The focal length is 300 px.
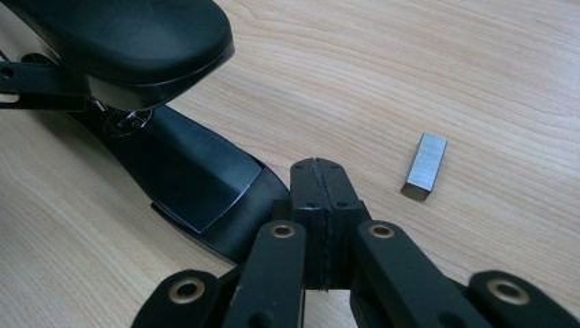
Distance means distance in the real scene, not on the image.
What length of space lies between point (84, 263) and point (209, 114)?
10.3cm

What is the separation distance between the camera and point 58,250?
0.464 ft

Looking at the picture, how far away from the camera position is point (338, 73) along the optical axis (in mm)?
203

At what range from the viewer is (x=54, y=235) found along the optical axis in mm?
146

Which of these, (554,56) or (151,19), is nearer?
(151,19)

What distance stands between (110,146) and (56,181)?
3.9 centimetres

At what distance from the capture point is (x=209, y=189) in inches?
5.51

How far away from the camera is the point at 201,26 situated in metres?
0.066

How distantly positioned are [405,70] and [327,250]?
0.169m

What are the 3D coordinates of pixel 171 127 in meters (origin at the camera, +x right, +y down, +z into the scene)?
(-0.064, -0.020, 0.162)

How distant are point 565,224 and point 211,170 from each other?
169mm

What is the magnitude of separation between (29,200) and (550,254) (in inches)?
10.10

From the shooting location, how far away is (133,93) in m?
0.065

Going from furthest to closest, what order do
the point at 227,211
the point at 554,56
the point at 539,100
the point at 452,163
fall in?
the point at 554,56
the point at 539,100
the point at 452,163
the point at 227,211

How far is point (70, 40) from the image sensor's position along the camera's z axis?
2.58 inches

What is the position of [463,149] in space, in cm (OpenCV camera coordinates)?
(9.6, -0.8, 16.3)

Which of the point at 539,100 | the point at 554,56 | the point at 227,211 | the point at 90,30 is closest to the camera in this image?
the point at 90,30

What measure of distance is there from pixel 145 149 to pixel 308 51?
0.433 feet

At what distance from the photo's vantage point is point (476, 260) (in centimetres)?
13.1

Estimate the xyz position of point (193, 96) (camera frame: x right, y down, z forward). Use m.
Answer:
(-0.063, -0.045, 0.196)

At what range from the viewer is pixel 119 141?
0.159m

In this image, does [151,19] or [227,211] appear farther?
[227,211]

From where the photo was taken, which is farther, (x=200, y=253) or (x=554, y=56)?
(x=554, y=56)
